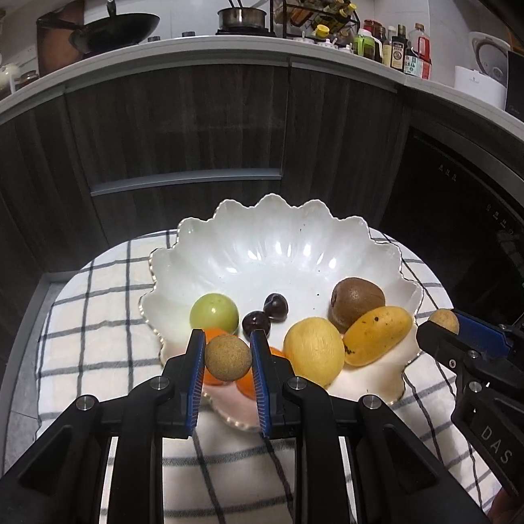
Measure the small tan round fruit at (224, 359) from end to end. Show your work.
Physical span ≈ 2.1 cm
Edges: (211, 374), (243, 341)
Span in pixels = √((243 − 211)² + (374 − 341)²) = 46 px
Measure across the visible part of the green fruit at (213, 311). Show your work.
Physical span ≈ 4.4 cm
Edges: (191, 309), (238, 315)
Span in pixels = √((238 − 191)² + (315 − 309)²) = 47 px
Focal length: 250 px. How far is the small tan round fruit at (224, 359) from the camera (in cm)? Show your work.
Depth = focal length × physical span / span in pixels = 250 × 2.1 / 46 = 11.4 cm
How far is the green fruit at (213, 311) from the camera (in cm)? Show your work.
Depth = focal length × physical span / span in pixels = 250 × 4.4 / 47 = 23.4 cm
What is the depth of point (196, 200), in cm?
72.7
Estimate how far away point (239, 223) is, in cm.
31.8
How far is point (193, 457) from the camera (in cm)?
17.1
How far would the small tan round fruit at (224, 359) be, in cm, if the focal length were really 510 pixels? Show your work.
Depth = focal length × physical span / span in pixels = 510 × 2.1 / 46 = 23.3 cm
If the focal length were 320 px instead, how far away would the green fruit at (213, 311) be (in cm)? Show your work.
Depth = focal length × physical span / span in pixels = 320 × 4.4 / 47 = 30.0 cm
